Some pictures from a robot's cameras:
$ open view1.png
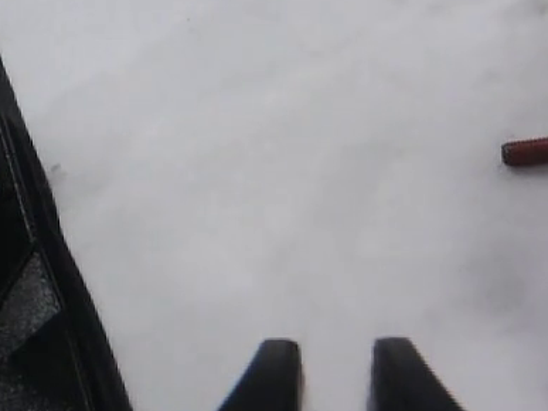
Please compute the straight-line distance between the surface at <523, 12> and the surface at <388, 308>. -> Estimated: 0.160 metres.
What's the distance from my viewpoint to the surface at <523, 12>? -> The depth is 0.311 metres.
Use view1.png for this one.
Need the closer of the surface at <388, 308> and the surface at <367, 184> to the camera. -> The surface at <388, 308> is closest.
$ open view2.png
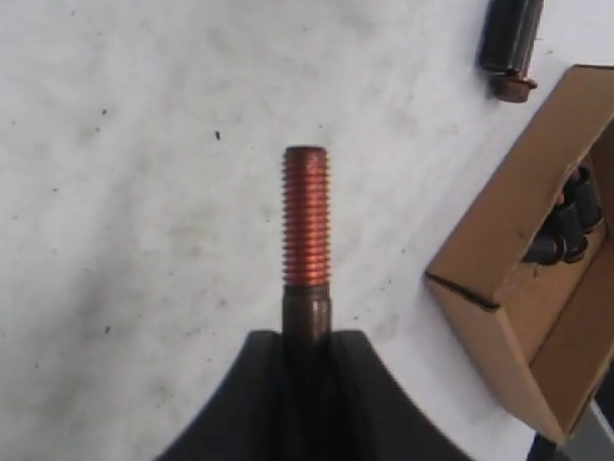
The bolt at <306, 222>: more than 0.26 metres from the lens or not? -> no
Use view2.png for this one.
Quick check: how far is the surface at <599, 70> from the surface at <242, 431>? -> Looks like 0.308 metres.
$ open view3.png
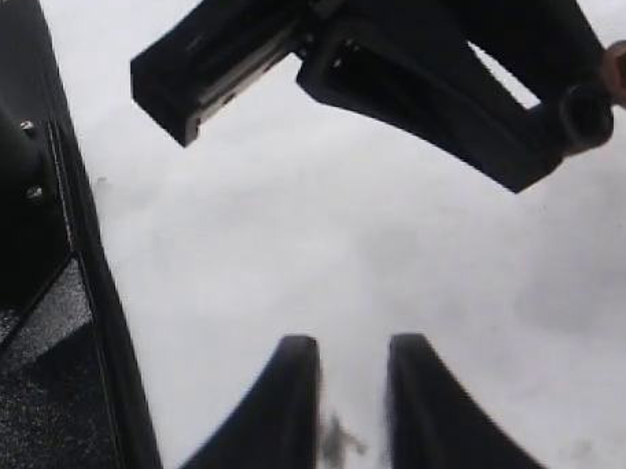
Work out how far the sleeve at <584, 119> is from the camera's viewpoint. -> It's roughly 0.178 metres from the lens.
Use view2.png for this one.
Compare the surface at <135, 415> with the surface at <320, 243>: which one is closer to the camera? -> Closer: the surface at <320, 243>
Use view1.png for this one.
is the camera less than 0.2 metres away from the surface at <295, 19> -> no
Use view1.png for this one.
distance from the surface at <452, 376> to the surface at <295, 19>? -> Roughly 0.232 metres in a straight line.
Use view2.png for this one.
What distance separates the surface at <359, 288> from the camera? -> I'd estimate 0.267 metres.
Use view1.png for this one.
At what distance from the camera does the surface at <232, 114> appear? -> The camera is 0.352 metres from the surface at <232, 114>.
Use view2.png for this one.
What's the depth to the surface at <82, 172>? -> The camera is 0.172 metres from the surface at <82, 172>.
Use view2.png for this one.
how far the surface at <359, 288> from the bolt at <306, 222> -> Looks like 0.163 metres.
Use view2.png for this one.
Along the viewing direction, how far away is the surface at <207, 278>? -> 0.211 metres from the camera.
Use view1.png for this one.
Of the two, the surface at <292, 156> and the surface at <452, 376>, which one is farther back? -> That's the surface at <292, 156>.
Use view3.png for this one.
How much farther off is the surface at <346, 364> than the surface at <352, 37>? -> The surface at <346, 364> sits 0.086 metres further back.
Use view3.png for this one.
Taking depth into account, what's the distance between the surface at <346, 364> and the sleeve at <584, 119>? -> Around 0.128 metres, point to point.
